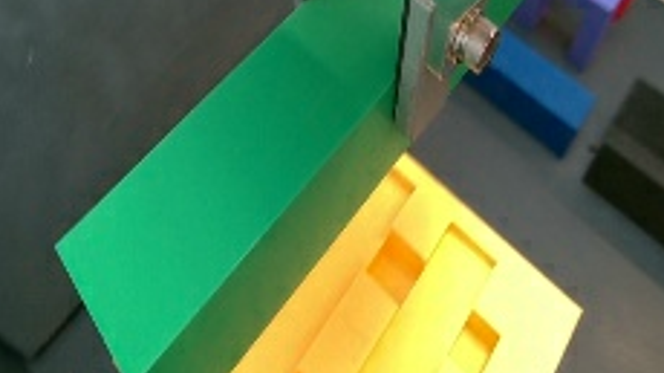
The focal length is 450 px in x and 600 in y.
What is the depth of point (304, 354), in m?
0.304
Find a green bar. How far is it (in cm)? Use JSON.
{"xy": [189, 258], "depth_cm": 11.6}
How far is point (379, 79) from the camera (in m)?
0.140
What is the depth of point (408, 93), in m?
0.136
